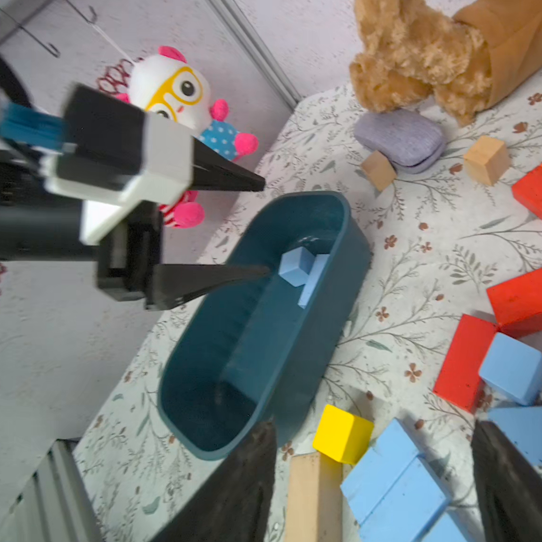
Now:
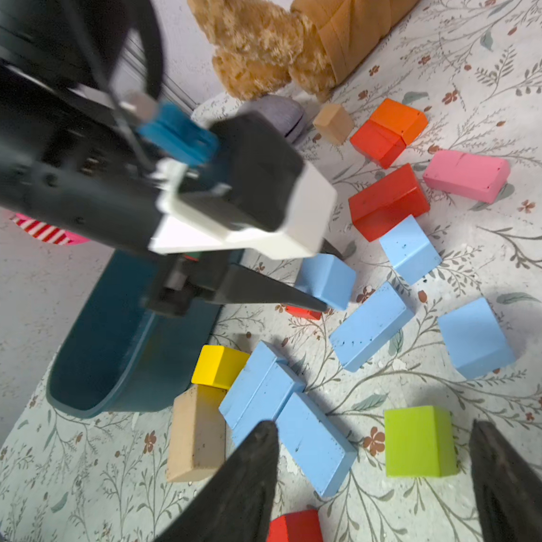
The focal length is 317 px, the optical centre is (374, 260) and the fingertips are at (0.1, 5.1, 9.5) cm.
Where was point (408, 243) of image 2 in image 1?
out of view
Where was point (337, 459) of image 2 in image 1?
out of view
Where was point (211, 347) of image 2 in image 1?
[336, 410]
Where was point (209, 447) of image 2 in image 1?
[329, 535]
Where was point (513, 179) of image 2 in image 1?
out of view
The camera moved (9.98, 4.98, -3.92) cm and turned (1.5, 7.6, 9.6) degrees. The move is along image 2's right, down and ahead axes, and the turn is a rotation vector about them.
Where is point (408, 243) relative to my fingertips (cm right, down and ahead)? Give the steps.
Match in image 1: out of view, so can't triangulate
Depth by eye ~ 22.0 cm
Right of the camera = (x - centre x) * depth / focal length = (408 - 374) * 22.0 / 317 = 2.4 cm
Down from the camera = (y - centre y) * depth / focal length = (243 - 260) * 22.0 / 317 = -1.2 cm
From the fingertips = (right, down, depth) - fingertips = (2.4, -1.2, 22.0) - (0.1, 5.1, 9.5) = (2.3, -6.3, 12.5) cm
Would the fingertips close on that exact spot? no
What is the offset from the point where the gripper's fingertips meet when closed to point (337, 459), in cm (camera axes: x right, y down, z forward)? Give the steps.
Match in image 1: out of view, so can't triangulate
Depth by eye ~ 19.4 cm
Right of the camera ~ -2.3 cm
Down from the camera ~ 11.4 cm
From the fingertips = (right, down, depth) - fingertips = (-2.3, 11.4, 19.4) - (0.1, 5.1, 9.5) = (-2.4, 6.3, 9.9) cm
Would the fingertips close on that exact spot? no
